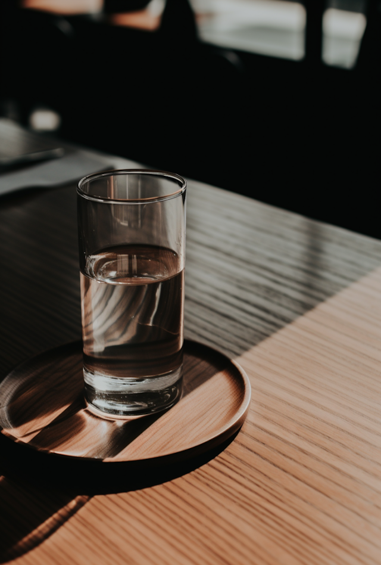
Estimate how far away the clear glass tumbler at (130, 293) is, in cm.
42.9
